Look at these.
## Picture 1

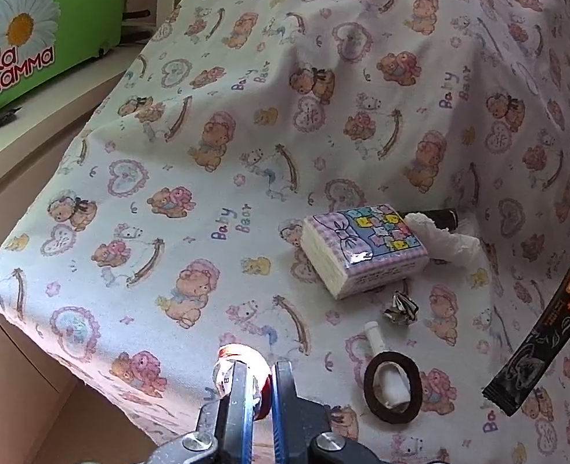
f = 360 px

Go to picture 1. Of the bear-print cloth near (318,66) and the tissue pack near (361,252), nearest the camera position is the tissue pack.
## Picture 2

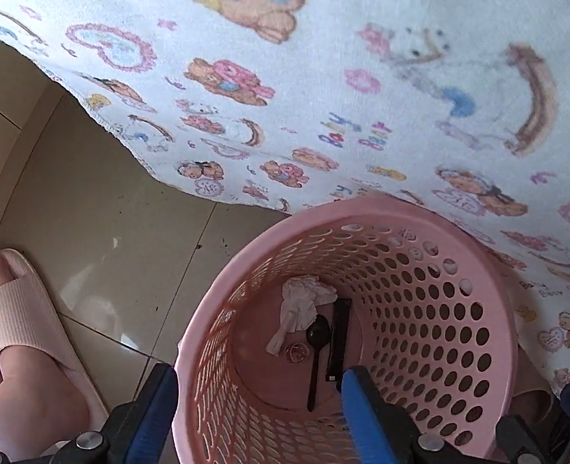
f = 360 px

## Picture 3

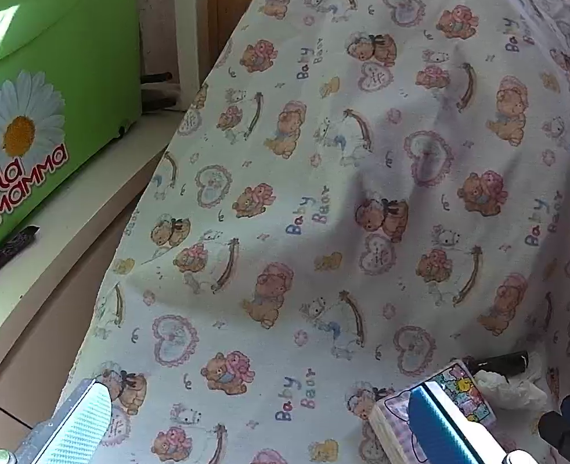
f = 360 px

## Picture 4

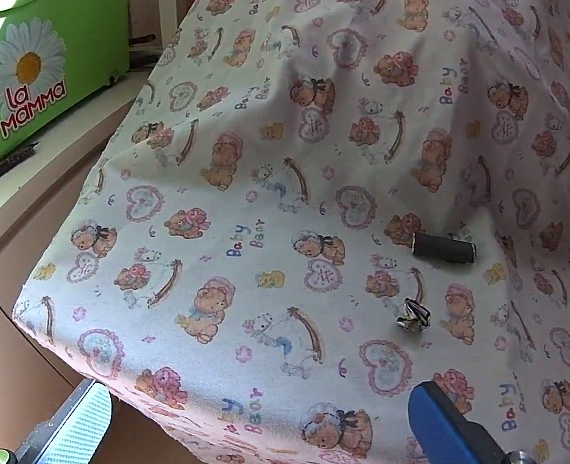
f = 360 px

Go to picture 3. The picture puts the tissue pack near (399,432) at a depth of 17.1 cm.
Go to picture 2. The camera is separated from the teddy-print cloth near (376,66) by 7.4 cm.
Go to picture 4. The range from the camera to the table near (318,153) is 28.5 cm.
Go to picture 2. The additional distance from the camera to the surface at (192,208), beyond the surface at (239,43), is 31.4 cm.
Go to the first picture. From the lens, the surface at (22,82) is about 27.9 cm away.
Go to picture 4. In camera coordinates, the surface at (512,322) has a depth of 20.8 cm.
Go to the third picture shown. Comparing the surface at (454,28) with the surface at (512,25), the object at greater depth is the surface at (454,28).
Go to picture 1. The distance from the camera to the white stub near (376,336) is 19.3 cm.
